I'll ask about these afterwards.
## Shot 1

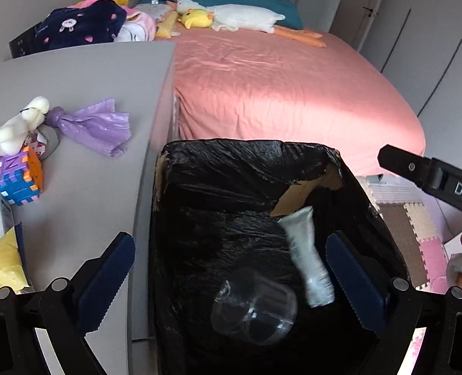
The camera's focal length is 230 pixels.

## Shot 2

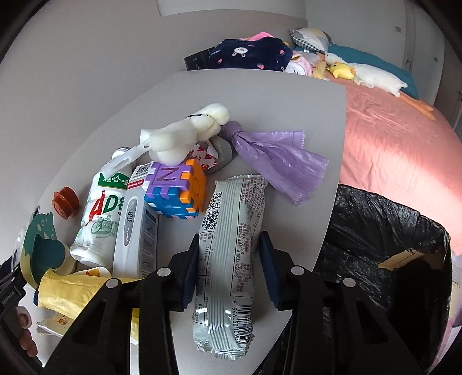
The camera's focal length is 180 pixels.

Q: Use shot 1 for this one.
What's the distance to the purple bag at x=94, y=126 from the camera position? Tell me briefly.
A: Looks like 20 centimeters.
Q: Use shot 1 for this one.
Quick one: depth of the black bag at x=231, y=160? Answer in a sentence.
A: I'd say 38 centimeters.
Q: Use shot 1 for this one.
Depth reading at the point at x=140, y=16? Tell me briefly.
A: 72 centimeters, roughly.
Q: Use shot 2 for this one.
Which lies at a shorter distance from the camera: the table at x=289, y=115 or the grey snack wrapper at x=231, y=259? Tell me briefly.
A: Going with the grey snack wrapper.
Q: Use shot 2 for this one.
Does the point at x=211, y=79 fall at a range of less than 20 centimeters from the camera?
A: no
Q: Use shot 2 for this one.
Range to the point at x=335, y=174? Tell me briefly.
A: Somewhere near 15 centimeters.
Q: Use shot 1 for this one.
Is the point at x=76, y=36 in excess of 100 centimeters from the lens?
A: no
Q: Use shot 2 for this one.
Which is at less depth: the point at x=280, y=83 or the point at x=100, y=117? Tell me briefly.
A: Should be the point at x=280, y=83.
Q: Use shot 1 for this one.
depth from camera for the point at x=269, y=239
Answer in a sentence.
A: It's 51 centimeters away.
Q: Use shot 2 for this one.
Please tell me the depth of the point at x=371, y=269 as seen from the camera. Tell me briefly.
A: Somewhere near 31 centimeters.
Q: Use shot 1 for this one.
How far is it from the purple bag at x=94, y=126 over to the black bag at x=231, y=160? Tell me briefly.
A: About 23 centimeters.
